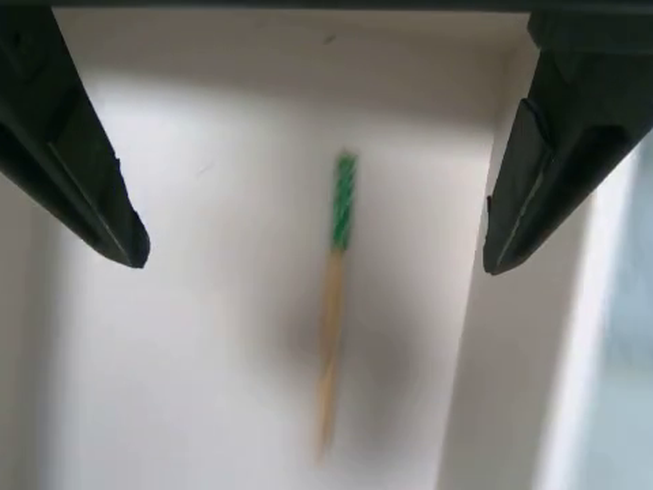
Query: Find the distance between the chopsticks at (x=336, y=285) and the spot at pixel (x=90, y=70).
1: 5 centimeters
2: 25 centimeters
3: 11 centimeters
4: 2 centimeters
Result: 2: 25 centimeters
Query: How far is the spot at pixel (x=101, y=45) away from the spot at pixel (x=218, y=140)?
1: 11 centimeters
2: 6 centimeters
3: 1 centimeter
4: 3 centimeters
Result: 1: 11 centimeters
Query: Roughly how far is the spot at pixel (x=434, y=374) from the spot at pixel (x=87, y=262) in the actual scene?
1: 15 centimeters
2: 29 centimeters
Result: 2: 29 centimeters
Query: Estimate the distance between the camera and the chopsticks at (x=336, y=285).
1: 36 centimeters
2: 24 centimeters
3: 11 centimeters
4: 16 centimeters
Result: 1: 36 centimeters
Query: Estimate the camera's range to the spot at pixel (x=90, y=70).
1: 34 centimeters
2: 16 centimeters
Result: 1: 34 centimeters
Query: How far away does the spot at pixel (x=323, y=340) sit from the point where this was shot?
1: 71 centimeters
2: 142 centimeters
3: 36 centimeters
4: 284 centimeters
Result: 3: 36 centimeters
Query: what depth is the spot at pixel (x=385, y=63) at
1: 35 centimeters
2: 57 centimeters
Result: 1: 35 centimeters
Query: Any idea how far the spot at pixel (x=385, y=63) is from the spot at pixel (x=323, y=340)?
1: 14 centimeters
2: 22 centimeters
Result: 2: 22 centimeters
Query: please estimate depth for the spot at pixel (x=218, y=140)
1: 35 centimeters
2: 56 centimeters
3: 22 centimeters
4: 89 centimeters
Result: 1: 35 centimeters
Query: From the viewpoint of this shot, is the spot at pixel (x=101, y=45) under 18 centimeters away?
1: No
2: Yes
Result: 1: No
